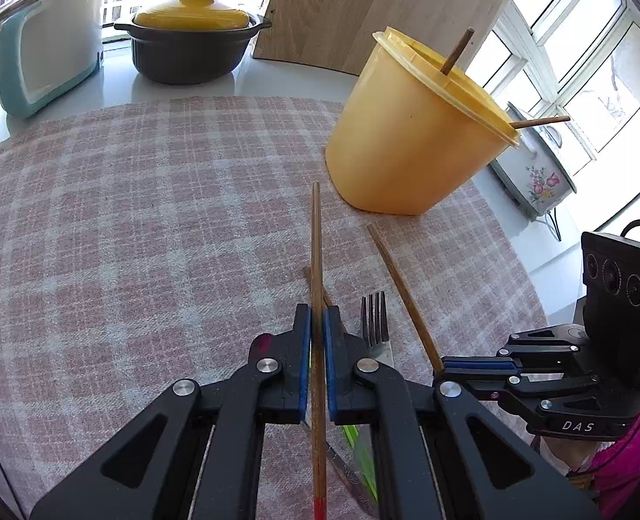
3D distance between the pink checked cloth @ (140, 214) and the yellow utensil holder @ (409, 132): 19.4cm
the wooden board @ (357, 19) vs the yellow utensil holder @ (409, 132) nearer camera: the yellow utensil holder
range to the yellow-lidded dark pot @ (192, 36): 16.9cm
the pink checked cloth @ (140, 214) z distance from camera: 15.5cm
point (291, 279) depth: 18.4cm
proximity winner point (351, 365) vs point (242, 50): point (351, 365)
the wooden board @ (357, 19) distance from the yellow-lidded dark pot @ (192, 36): 30.6cm
